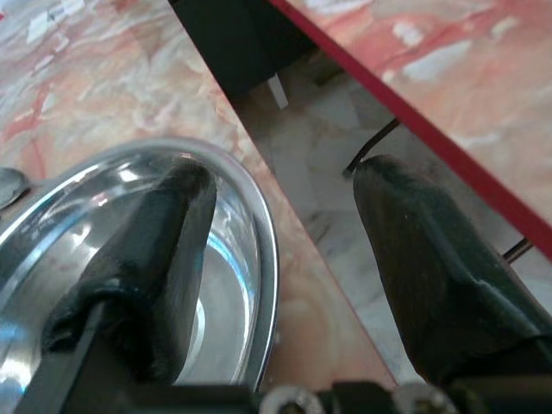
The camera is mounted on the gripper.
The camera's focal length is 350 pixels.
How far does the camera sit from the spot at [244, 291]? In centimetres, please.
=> 14.5
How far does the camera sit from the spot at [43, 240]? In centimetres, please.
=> 16.7
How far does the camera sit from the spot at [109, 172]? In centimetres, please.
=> 16.7
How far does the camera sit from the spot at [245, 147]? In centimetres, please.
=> 21.3
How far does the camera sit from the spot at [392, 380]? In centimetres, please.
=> 12.0
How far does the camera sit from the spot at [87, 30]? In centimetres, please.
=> 45.9
